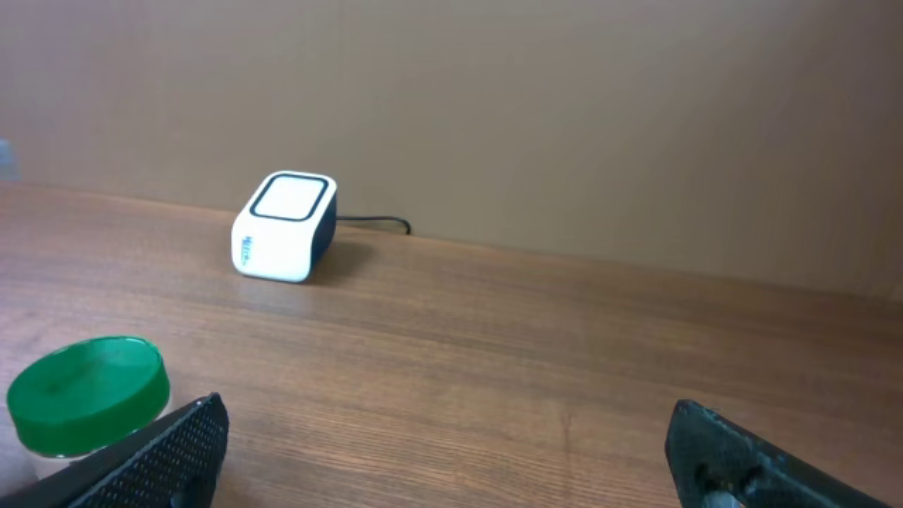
[INFO] the jar forward distance from tips along the gripper's pointing direction: 10.0 centimeters.
[INFO] the jar offset left or right of the jaws: Left 17.6 centimeters.
